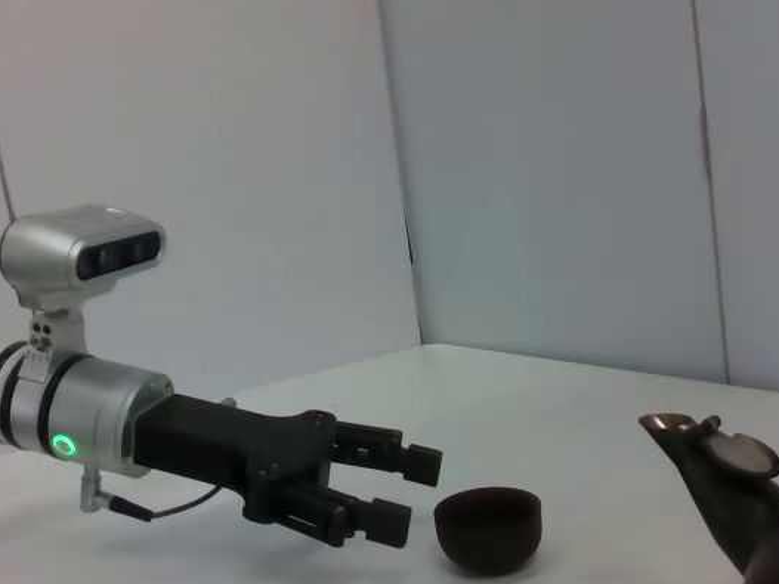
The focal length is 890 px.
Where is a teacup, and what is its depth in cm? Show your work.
Pixel: (490, 530)
Edge pixels: (436, 531), (541, 531)
Span in pixels = 541 − 436 = 105 px
Actual span ≈ 4.9 cm
Distance from the camera = focal length × actual span ÷ span in pixels = 890 × 4.9 ÷ 105 = 41.5 cm
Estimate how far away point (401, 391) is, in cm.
81.3
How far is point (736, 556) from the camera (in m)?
0.290
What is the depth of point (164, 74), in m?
0.814
